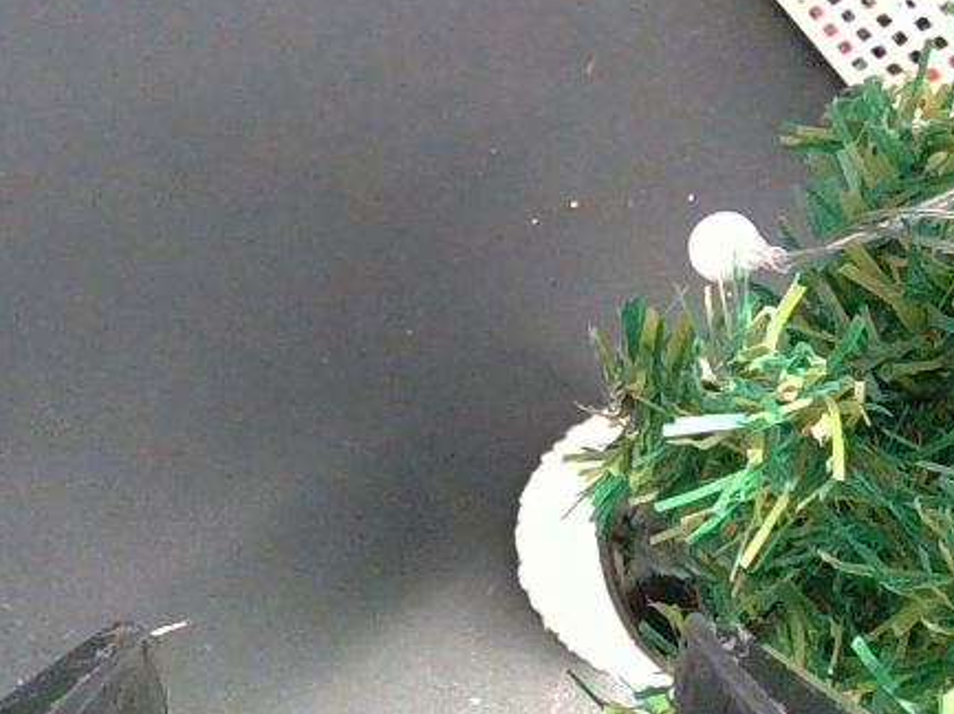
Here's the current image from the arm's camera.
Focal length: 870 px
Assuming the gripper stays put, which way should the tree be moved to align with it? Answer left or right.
left
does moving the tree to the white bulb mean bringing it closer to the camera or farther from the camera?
farther
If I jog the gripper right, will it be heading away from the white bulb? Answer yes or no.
no
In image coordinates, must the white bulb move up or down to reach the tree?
down
